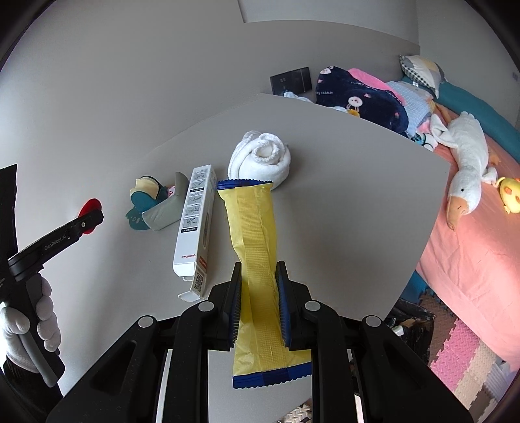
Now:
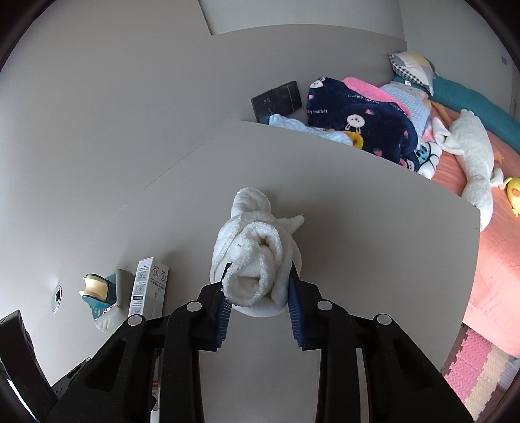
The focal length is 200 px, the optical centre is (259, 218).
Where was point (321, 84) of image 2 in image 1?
[329, 71]
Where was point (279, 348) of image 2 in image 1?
[286, 217]
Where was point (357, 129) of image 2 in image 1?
[356, 107]
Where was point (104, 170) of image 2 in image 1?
[145, 114]
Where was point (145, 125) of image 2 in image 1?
[184, 84]
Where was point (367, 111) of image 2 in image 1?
[366, 94]
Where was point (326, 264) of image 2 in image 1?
[321, 170]
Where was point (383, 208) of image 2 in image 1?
[365, 147]
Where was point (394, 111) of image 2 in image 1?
[388, 97]
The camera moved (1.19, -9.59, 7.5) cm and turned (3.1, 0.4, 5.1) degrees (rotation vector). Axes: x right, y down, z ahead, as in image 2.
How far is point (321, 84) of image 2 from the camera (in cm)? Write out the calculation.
In image 1: (329, 71)
Lens distortion: too large to triangulate
Estimated depth ≈ 41.7 cm
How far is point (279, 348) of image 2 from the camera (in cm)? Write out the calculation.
In image 1: (286, 217)
Lens distortion: too large to triangulate
Estimated depth ≈ 13.5 cm
